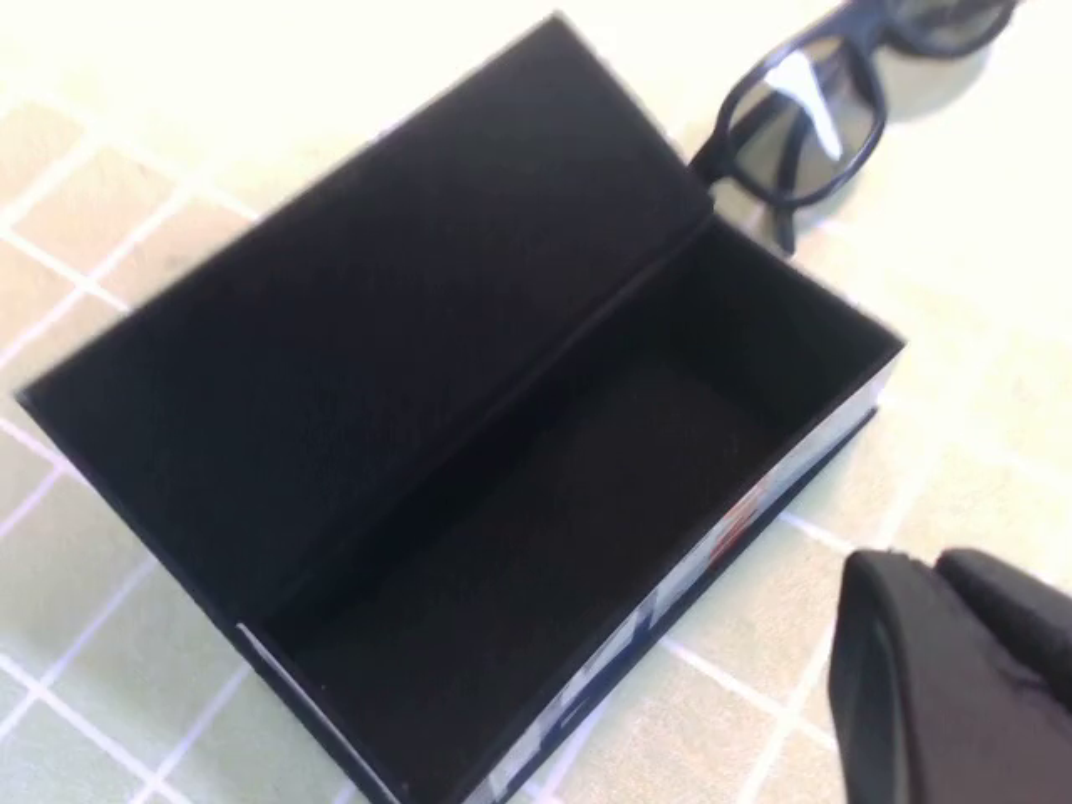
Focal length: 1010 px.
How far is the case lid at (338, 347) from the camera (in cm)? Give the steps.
Real size ≈ 16.0 cm
Endpoints: (124, 515), (639, 113)
Size in pixels = √((639 − 124)² + (515 − 113)²) = 653 px
Distance = focal length × real size ÷ size in pixels = 1010 × 16.0 ÷ 653 = 24.7 cm
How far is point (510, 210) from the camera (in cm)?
25.3
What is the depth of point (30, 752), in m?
0.249
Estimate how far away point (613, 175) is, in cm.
25.9
